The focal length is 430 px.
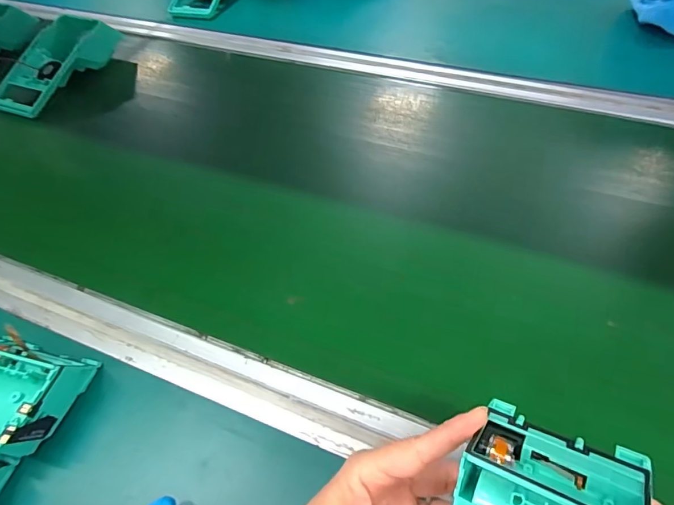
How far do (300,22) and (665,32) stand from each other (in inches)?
24.57

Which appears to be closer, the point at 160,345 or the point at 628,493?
the point at 628,493

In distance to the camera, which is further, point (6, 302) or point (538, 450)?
point (6, 302)

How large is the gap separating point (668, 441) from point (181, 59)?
0.946 meters

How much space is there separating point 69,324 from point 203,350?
4.76 inches

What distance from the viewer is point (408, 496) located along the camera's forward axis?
23.8 centimetres

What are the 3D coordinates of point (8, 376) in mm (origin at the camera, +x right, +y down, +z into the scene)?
(-222, 83, 306)

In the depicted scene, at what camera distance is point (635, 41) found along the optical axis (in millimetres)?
609

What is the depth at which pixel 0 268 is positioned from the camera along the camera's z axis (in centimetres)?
41.5

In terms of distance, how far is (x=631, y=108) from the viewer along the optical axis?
48.3 cm

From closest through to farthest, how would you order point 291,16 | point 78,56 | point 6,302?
1. point 6,302
2. point 78,56
3. point 291,16

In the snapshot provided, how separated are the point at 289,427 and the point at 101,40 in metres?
0.599

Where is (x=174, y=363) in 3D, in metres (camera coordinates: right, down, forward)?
(-0.124, 0.084, 0.341)

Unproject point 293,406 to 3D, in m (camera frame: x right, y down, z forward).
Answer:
(-0.030, 0.108, 0.310)

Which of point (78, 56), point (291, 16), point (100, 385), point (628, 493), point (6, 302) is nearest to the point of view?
point (628, 493)

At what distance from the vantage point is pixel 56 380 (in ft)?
0.998

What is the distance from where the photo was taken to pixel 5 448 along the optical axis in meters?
0.284

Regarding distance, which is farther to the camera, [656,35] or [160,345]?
[656,35]

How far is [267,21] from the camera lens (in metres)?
0.807

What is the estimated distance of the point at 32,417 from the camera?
29.3 cm

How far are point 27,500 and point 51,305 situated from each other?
15.0cm

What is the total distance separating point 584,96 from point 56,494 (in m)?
0.641

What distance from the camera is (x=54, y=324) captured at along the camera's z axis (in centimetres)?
37.2
